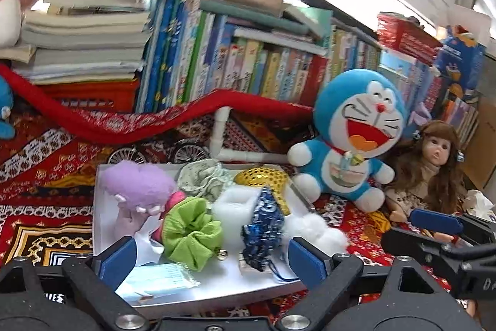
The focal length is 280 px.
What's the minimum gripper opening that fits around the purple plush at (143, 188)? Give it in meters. 0.082 m
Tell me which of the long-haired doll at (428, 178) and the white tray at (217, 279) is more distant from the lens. the long-haired doll
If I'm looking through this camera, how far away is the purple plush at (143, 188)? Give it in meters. 0.293 m
